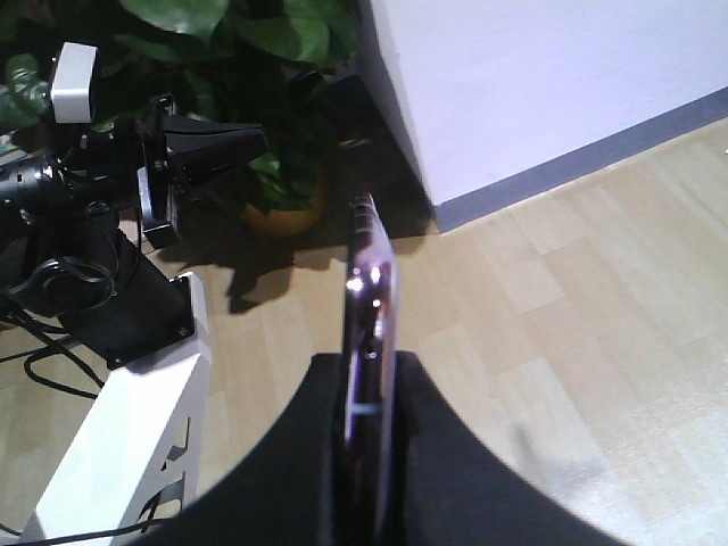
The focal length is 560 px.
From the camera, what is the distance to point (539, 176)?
1489 mm

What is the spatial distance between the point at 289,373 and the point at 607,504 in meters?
0.741

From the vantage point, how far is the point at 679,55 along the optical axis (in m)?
1.331

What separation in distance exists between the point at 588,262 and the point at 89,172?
1.212 m

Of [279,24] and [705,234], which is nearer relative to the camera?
[279,24]

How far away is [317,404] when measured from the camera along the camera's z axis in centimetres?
9.2

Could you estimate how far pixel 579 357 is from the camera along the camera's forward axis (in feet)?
4.017

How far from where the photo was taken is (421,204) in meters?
1.627

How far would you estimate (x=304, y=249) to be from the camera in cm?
164.6

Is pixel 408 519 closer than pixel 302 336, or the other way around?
pixel 408 519

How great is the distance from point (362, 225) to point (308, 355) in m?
1.341

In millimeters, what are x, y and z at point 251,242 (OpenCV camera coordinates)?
(-342, -39, 1721)

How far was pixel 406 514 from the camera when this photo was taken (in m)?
0.069

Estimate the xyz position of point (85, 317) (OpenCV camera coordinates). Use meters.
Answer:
(-0.209, 0.047, 0.427)

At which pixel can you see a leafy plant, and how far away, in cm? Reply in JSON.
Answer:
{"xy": [228, 29], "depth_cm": 99.3}

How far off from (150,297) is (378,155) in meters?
1.410

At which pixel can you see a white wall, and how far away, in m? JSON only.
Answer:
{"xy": [546, 92], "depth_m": 1.298}

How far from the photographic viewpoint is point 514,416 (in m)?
1.180

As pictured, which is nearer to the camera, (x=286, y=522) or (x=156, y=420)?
(x=286, y=522)
